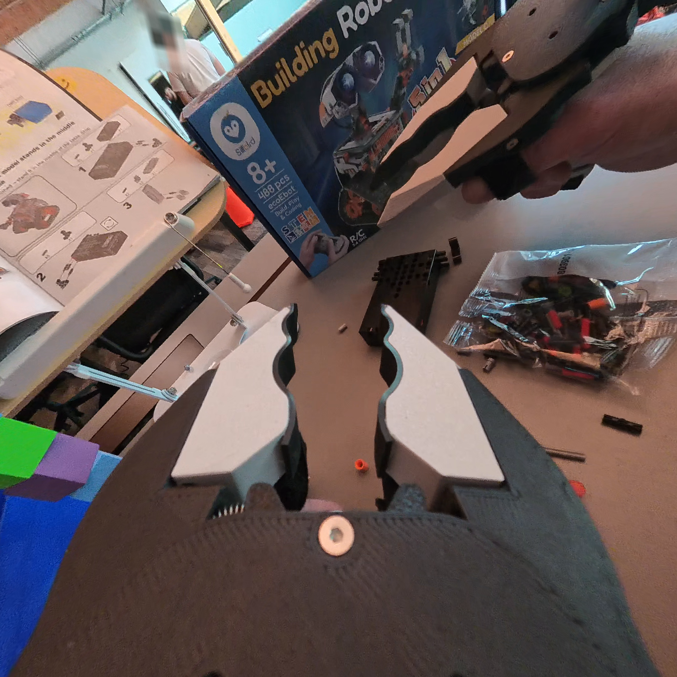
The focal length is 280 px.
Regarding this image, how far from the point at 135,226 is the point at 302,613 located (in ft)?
1.063

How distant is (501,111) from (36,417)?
11.518 ft

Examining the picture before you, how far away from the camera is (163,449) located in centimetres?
6.8

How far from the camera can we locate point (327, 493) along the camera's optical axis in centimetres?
22.5

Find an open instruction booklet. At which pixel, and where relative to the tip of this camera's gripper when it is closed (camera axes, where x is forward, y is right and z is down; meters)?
(73, 176), offset (0.118, -0.251, -0.139)

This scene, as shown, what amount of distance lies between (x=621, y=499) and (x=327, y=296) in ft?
1.034

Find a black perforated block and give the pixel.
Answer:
[406, 289]

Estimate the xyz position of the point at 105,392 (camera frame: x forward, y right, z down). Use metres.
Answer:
(1.726, -1.415, 0.329)

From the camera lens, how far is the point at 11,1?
416.6 centimetres

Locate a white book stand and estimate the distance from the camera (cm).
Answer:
(110, 278), 24.3 cm

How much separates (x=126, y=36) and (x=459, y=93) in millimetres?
7973

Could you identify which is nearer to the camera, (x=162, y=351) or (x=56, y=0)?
(x=162, y=351)

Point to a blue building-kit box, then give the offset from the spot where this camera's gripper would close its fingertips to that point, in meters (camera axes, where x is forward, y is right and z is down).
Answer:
(278, 176), offset (0.164, -0.067, -0.165)

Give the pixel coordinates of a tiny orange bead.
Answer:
(361, 464)

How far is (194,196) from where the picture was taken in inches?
10.95

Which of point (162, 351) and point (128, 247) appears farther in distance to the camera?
point (162, 351)

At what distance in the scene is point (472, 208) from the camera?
0.336 meters

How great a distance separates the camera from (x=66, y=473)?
0.158 meters

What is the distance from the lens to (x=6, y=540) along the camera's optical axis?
0.233 meters

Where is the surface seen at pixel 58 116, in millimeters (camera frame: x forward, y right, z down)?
(281, -277, -219)

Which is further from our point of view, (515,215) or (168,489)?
(515,215)

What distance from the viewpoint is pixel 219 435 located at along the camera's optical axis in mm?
71

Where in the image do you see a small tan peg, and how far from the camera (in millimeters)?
[342,328], 321 millimeters
